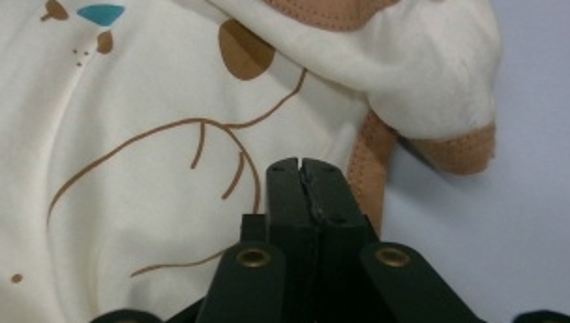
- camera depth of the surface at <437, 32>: 11.7 cm.
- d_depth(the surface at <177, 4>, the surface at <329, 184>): 5.9 cm.
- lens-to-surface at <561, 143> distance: 13.9 cm.
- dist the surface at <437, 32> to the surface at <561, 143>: 6.2 cm.
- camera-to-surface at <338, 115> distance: 13.7 cm.
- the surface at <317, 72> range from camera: 13.5 cm.
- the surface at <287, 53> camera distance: 13.8 cm.
